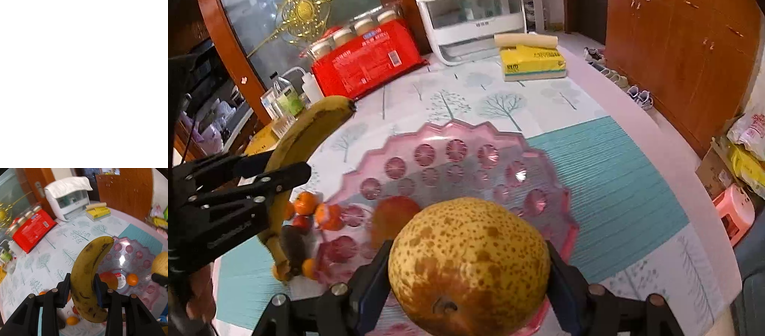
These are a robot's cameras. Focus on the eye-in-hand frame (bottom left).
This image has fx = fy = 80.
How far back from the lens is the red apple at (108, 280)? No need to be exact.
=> roughly 7 in
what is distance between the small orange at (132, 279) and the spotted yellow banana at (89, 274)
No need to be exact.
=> roughly 7 in
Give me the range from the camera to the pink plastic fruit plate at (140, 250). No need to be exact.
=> roughly 9 in
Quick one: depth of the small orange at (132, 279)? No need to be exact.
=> roughly 8 in
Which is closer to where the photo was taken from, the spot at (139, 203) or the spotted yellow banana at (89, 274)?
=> the spotted yellow banana at (89, 274)
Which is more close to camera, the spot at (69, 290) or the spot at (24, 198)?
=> the spot at (69, 290)
